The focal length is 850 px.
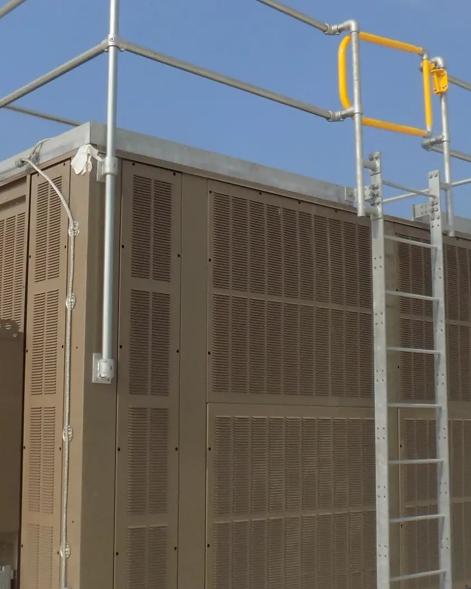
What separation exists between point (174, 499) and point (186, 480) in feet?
0.44

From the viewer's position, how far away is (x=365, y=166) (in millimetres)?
5619

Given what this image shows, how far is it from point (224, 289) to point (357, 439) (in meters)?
1.44

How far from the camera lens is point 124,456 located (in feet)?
15.1

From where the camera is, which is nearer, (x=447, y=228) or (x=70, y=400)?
(x=70, y=400)

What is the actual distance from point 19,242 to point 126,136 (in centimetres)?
100

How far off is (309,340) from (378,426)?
720 mm

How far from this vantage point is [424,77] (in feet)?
20.0

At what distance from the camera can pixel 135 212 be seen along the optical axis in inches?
190

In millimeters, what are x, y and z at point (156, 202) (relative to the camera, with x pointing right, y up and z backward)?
(-447, 520, -4925)

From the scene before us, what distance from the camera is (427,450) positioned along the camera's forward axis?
20.2 ft

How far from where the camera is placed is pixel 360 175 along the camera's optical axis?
17.8 ft

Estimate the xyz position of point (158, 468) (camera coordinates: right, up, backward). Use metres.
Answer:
(-0.42, -0.97, -4.72)

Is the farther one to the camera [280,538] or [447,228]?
[447,228]

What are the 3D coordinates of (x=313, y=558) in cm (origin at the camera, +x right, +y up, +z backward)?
(50, -168, -536)

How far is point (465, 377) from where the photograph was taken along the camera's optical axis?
6.47 meters

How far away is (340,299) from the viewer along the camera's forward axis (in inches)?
227

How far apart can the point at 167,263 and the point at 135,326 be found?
432 mm

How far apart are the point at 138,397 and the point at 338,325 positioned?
1.64 metres

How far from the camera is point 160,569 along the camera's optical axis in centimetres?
465

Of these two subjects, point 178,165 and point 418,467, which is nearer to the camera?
point 178,165
